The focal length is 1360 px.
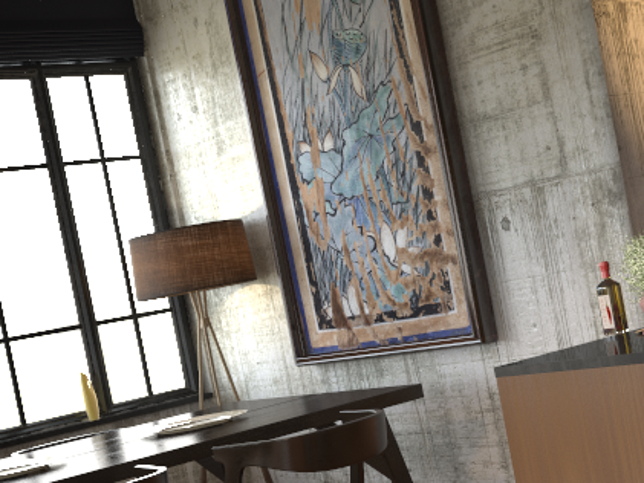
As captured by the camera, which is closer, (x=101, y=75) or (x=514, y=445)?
(x=514, y=445)

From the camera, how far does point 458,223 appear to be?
702 centimetres

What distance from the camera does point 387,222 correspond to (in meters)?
7.54

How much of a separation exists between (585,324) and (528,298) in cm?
38

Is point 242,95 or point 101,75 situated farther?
point 101,75

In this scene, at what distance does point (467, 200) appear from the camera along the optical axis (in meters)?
7.05

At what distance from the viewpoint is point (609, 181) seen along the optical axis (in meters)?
6.38

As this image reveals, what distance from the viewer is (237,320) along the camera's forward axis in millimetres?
8874

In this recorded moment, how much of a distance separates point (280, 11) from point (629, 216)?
2684 mm

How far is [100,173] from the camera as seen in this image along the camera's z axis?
9001mm

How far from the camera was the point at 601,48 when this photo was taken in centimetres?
635

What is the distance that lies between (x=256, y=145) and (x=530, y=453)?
5.09 meters

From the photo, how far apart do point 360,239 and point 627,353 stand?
468 centimetres

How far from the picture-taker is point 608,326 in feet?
12.4

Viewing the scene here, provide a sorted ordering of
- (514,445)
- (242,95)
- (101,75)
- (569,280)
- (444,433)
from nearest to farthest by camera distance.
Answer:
1. (514,445)
2. (569,280)
3. (444,433)
4. (242,95)
5. (101,75)

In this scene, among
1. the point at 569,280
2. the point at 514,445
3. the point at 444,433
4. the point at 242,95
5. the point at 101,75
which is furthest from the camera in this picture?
the point at 101,75

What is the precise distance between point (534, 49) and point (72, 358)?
3.71m

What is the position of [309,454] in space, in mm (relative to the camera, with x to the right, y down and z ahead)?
(-49, 849, 5359)

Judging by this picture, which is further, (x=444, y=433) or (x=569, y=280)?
(x=444, y=433)

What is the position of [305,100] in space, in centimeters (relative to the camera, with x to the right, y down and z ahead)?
(-9, -81, 796)

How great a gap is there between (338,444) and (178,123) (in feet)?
13.6

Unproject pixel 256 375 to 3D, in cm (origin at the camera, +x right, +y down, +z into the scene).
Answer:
(-42, 87, 880)

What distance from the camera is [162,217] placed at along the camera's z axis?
30.2 feet
